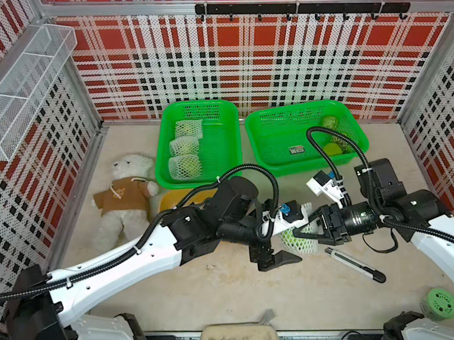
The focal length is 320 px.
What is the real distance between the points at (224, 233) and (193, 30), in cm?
67.1
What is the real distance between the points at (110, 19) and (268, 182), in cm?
73.3
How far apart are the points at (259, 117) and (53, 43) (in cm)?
67.0
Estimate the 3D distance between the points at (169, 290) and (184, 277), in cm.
4.9
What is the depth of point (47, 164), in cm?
96.3
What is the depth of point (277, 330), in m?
0.765
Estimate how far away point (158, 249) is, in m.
0.490
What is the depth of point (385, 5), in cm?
89.1
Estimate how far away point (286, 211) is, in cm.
57.2
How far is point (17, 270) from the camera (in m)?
0.832
